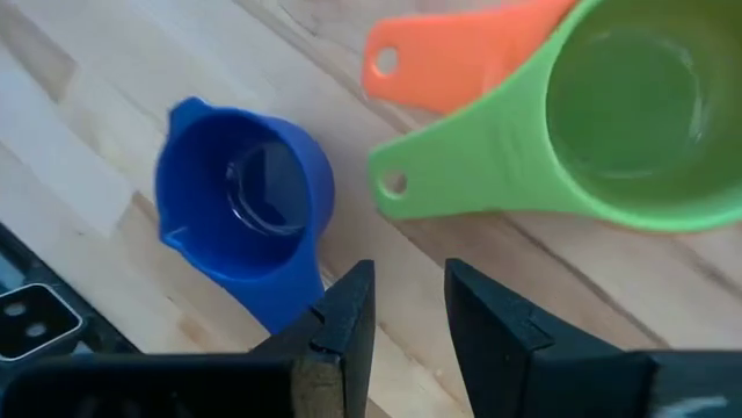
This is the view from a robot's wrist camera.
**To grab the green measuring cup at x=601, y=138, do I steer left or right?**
Right

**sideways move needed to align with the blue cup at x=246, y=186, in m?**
0.08 metres left

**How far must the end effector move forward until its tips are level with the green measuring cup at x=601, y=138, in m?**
0.06 metres

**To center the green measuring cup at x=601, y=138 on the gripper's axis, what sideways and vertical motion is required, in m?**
0.08 metres right, then 0.03 metres up

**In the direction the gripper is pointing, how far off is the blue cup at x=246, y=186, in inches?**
4 inches

